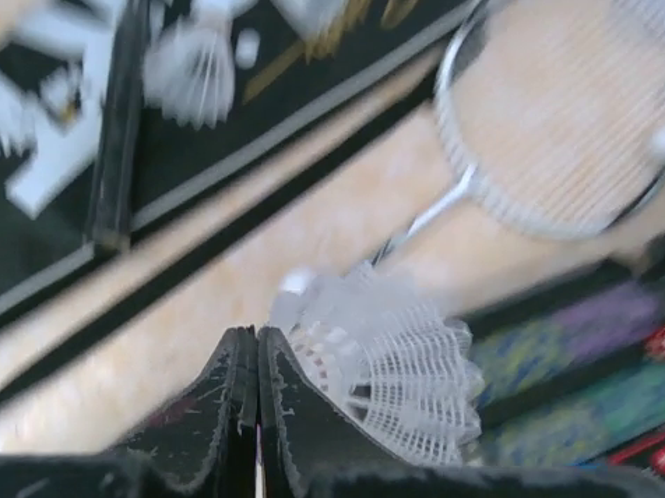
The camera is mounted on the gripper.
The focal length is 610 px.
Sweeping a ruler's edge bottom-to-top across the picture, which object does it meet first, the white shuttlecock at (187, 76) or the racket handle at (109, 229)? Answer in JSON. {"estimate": "the racket handle"}
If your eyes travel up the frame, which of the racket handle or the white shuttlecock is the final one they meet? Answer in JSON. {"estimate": "the white shuttlecock"}
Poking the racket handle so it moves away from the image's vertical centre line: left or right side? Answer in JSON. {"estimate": "right"}
